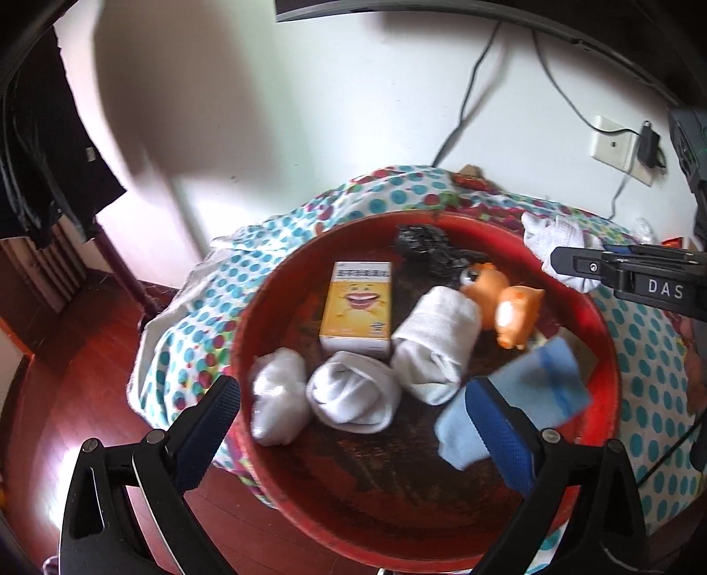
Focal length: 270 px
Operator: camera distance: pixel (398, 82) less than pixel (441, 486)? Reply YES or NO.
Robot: NO
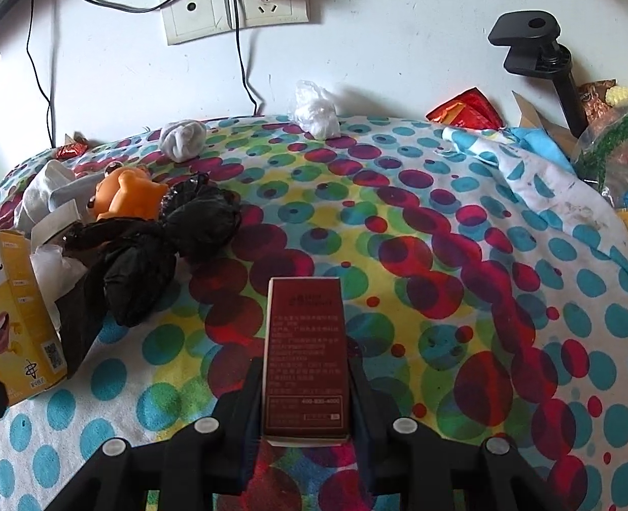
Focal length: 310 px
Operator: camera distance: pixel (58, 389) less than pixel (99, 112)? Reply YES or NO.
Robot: YES
